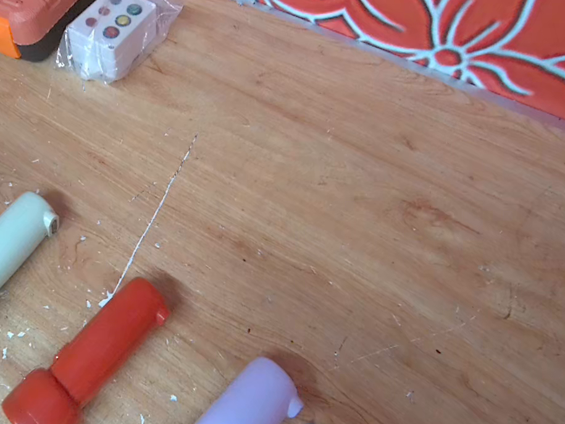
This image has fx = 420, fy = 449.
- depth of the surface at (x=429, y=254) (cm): 38.7
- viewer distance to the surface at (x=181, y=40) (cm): 46.3
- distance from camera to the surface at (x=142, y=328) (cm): 27.3
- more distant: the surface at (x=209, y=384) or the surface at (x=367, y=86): surface at (x=367, y=86)
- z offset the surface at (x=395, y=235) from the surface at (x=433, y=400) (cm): 6.3
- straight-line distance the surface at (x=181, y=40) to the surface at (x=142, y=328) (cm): 32.0
